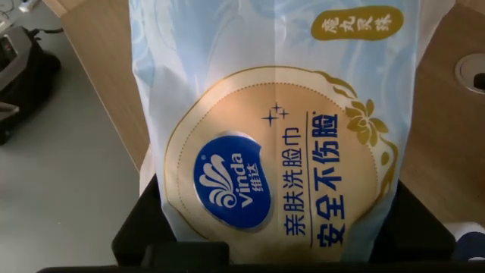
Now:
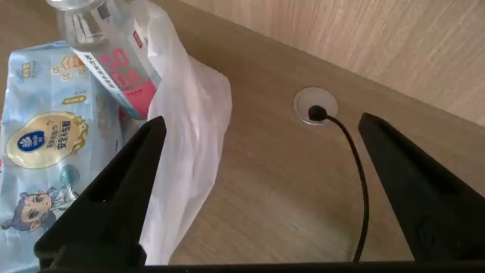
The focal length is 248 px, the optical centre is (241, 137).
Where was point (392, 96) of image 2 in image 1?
out of view
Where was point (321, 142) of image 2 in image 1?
out of view
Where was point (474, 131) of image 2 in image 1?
out of view
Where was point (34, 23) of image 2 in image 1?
out of view
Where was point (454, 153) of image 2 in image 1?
out of view
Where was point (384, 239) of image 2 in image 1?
out of view
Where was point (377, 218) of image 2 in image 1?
out of view
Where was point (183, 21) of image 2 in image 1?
out of view
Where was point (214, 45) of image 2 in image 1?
out of view
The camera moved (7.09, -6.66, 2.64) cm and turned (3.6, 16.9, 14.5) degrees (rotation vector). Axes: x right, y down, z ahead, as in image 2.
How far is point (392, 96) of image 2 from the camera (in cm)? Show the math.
Same point in image 1: out of view, so can't triangulate
Estimated depth ~ 34.1 cm
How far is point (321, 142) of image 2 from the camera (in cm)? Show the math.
Same point in image 1: out of view, so can't triangulate
Estimated depth ~ 31.5 cm
